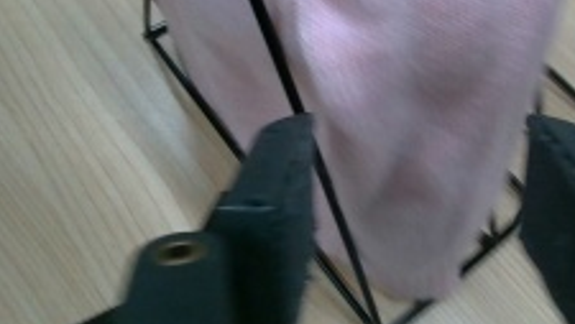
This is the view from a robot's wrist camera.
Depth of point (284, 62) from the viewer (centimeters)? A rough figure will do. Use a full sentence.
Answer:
The z-distance from the camera to point (284, 62) is 14 centimeters.
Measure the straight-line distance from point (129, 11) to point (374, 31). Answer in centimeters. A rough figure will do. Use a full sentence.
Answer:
Point (129, 11) and point (374, 31) sit about 21 centimeters from each other.
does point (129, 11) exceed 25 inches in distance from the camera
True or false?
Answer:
False.
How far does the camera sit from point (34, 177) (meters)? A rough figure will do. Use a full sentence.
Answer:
Point (34, 177) appears at a camera distance of 0.26 meters.
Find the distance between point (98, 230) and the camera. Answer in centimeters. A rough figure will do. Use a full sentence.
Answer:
Measured from the camera, point (98, 230) is 25 centimeters away.
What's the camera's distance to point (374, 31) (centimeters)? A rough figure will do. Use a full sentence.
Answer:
The estimated depth of point (374, 31) from the camera is 13 centimeters.
